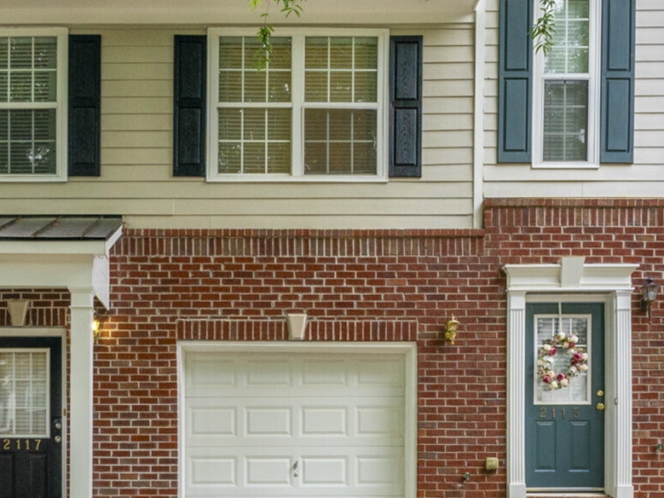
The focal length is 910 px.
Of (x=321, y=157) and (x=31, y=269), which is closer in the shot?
(x=31, y=269)

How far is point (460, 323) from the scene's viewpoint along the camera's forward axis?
9.30 metres

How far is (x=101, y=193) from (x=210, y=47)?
1.81 metres

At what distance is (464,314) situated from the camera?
30.6 ft

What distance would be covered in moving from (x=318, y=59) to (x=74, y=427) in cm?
436

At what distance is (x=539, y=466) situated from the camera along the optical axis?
30.6ft

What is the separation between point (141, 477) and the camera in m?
8.62

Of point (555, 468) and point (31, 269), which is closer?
point (31, 269)

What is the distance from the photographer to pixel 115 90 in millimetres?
9020

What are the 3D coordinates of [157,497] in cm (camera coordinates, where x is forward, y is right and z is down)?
(862, -170, 243)

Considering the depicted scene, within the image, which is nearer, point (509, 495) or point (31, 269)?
point (31, 269)

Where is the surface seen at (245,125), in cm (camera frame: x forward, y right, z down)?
(922, -89, -122)

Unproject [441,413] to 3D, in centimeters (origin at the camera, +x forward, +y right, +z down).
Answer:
(917, 104, 162)

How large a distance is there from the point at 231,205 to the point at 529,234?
294 cm

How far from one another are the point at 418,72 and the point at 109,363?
420cm

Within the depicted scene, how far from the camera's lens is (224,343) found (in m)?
8.97

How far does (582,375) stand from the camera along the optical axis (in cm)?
948

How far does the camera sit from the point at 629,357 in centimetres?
942

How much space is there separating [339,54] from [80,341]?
3.88m

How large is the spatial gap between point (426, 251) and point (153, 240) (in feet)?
8.83

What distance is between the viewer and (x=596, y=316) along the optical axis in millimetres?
9593
